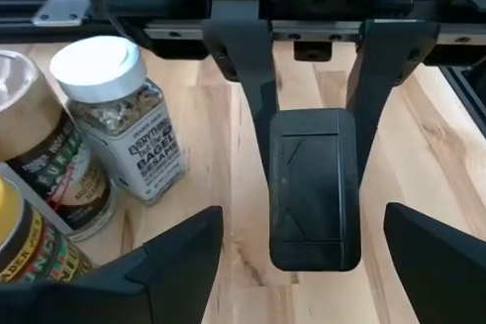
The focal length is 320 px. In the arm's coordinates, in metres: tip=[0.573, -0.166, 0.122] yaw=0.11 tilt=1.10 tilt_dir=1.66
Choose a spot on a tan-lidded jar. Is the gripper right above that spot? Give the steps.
Tan-lidded jar: at (19, 133)
Where the gripper would land: (307, 220)
Offset right in the picture: about -0.129 m
Offset up in the picture: about 0.050 m
Picture right, in the arm's axes = (cos(yaw), sin(yaw)) = (cos(0.11), sin(0.11)) = (0.994, 0.110)
Picture up, in the arm's axes = (-sin(yaw), cos(yaw)) = (-0.110, 0.994)
Move = offset right * picture right + offset up * picture up = -0.129 * (0.994, 0.110) + 0.050 * (-0.110, 0.994) = (-0.134, 0.036) m
Target = tip + move = (0.573, -0.166) + (-0.134, 0.036) = (0.439, -0.130) m
Length of the move = sqrt((-0.134)^2 + 0.036^2) = 0.139 m
Lined up (within 0.02 m)? 0.139 >= 0.02, so no
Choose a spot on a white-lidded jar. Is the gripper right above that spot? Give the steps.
White-lidded jar: at (118, 108)
Where the gripper would land: (307, 220)
Offset right in the picture: about -0.095 m
Offset up in the picture: about 0.079 m
Picture right, in the arm's axes = (cos(yaw), sin(yaw)) = (cos(0.11), sin(0.11)) = (0.994, 0.110)
Picture up, in the arm's axes = (-sin(yaw), cos(yaw)) = (-0.110, 0.994)
Move = offset right * picture right + offset up * picture up = -0.095 * (0.994, 0.110) + 0.079 * (-0.110, 0.994) = (-0.103, 0.068) m
Target = tip + move = (0.573, -0.166) + (-0.103, 0.068) = (0.470, -0.098) m
Length of the move = sqrt((-0.103)^2 + 0.068^2) = 0.123 m
Lined up (within 0.02 m)? 0.123 >= 0.02, so no
